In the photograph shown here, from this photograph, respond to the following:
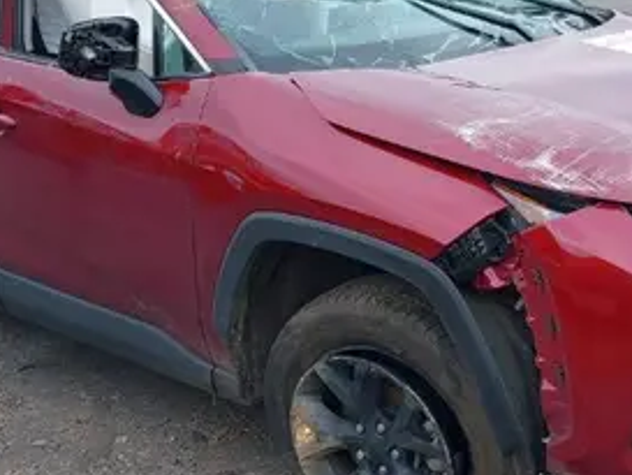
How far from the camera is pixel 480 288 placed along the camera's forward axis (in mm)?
2672

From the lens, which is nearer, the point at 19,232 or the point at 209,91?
the point at 209,91

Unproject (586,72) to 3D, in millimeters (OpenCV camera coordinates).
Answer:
(759, -461, 3227)

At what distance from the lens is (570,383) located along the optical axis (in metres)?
2.54

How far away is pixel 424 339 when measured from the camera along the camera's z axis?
277 centimetres

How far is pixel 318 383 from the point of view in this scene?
3.12 m

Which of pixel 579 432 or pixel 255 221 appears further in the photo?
pixel 255 221

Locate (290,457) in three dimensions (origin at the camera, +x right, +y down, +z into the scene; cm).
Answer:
(-7, 67, 358)

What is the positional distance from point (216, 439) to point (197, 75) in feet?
4.20

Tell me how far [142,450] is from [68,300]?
0.54m

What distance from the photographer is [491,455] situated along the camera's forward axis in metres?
2.74

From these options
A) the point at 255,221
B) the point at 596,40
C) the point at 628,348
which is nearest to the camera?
the point at 628,348

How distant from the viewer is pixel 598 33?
3.77 m

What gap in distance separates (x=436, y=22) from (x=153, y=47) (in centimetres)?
88

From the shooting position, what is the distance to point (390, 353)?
286 cm

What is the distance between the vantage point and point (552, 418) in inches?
103

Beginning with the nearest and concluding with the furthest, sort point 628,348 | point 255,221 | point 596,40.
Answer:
point 628,348
point 255,221
point 596,40

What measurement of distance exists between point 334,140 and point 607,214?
73cm

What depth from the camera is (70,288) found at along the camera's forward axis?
12.4ft

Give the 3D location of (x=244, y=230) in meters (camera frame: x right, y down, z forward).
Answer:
(-0.18, -0.02, 3.06)

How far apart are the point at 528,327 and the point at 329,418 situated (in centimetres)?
71

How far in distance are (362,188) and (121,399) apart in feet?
5.81
